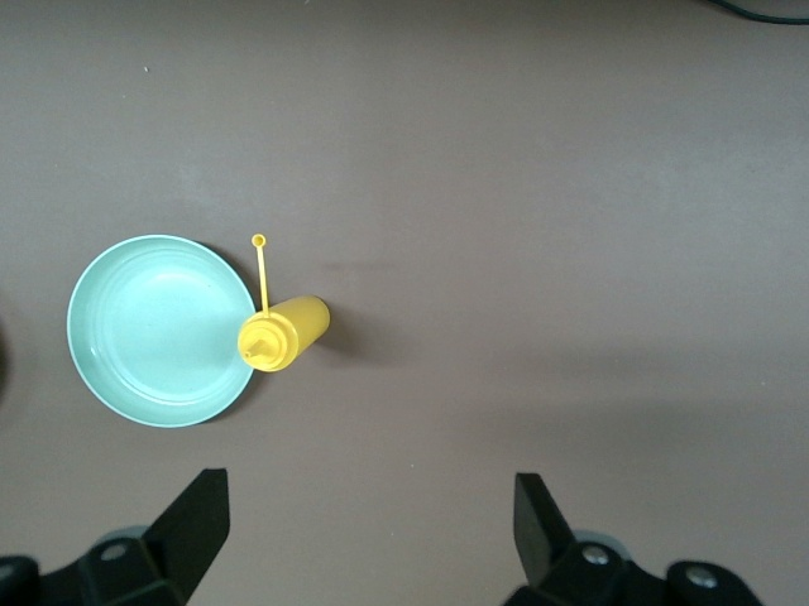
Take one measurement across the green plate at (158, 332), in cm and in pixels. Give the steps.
True size ≈ 19.7 cm
Edges: (156, 426), (163, 235)
Apparent size = sqrt((163 - 156)^2 + (426 - 235)^2) = 191 px
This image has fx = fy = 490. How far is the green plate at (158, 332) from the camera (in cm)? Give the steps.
Distance = focal length * true size / apparent size = 490 * 19.7 / 191 = 50.5 cm
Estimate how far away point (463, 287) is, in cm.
50.6
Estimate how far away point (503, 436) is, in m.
0.522
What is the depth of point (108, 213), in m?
0.508
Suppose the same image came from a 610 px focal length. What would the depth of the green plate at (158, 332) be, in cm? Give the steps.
Distance = focal length * true size / apparent size = 610 * 19.7 / 191 = 62.9 cm
